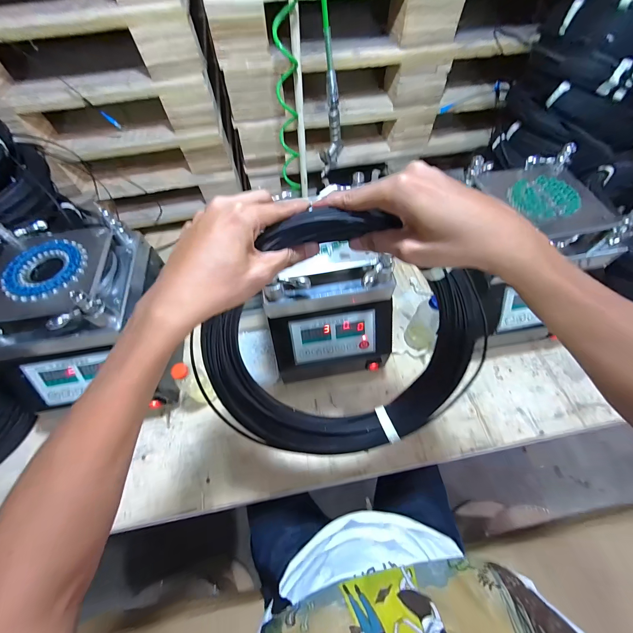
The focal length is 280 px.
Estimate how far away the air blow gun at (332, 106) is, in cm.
56.1
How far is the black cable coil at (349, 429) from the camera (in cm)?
32.0
